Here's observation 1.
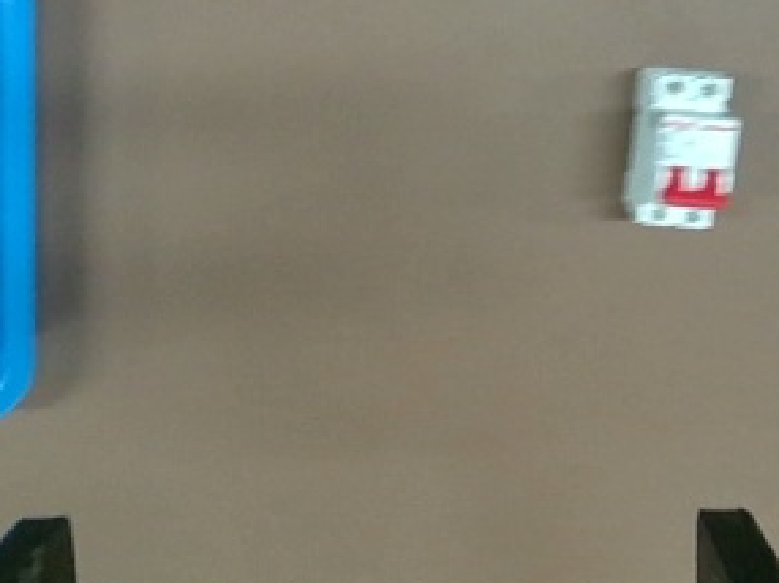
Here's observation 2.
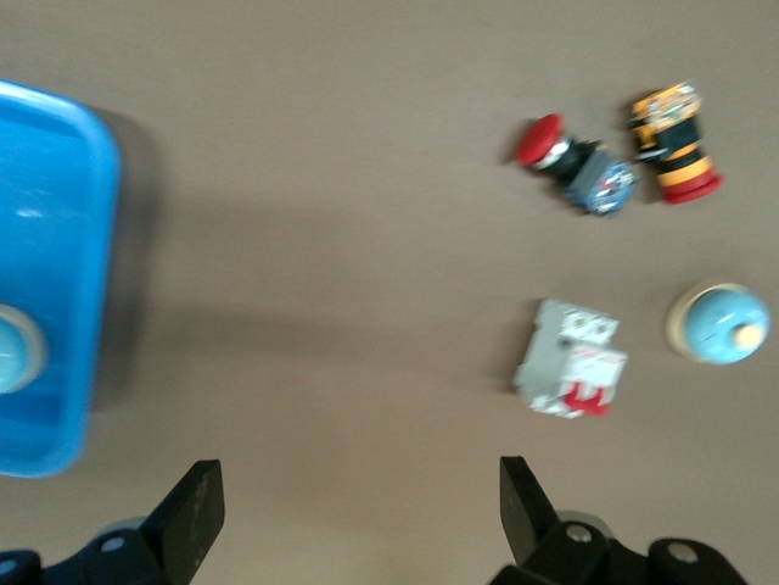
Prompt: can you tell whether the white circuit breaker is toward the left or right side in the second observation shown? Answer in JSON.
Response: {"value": "right"}

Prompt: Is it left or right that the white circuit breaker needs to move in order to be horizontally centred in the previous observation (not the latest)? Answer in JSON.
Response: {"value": "left"}

